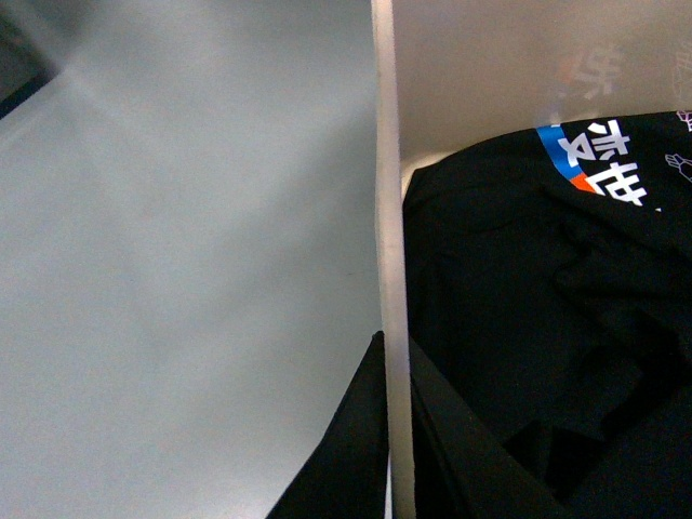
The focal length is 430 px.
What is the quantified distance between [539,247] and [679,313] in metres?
0.081

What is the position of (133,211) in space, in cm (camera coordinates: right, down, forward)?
(-16.9, -4.3, 34.3)

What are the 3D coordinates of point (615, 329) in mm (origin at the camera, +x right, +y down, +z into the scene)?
(151, 35, 239)

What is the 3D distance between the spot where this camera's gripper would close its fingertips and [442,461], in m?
0.040

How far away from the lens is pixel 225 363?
32.1 centimetres

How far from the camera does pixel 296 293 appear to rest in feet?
1.086

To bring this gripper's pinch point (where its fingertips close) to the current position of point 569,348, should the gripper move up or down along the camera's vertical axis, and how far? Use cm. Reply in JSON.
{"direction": "down", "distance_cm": 2.8}

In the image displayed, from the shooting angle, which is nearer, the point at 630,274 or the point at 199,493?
the point at 630,274

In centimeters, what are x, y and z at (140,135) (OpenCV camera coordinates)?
(-17.0, -10.8, 35.5)

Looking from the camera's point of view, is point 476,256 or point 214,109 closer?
point 476,256

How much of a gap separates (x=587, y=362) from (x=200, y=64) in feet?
1.211

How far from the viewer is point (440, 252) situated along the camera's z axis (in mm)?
257

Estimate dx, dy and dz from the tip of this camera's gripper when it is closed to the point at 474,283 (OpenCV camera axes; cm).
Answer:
(6.5, -0.8, 15.0)

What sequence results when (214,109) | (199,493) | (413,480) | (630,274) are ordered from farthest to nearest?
(214,109), (199,493), (630,274), (413,480)

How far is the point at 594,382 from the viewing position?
237 mm

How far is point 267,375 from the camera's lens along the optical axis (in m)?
0.320

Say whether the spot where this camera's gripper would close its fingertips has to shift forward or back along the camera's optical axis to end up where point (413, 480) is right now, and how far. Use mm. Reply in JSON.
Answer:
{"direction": "back", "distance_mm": 28}

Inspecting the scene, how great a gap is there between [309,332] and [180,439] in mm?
121

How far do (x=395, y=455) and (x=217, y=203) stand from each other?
11.93 inches

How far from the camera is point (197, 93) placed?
36.3 centimetres

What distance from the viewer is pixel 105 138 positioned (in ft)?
1.164

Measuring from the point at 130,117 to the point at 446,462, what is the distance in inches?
15.18

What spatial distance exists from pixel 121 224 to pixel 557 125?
12.58 inches

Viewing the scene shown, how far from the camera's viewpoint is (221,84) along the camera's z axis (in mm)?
365

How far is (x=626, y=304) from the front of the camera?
239 mm

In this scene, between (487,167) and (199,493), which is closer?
(487,167)

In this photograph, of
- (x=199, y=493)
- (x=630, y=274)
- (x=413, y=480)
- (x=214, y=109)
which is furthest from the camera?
(x=214, y=109)
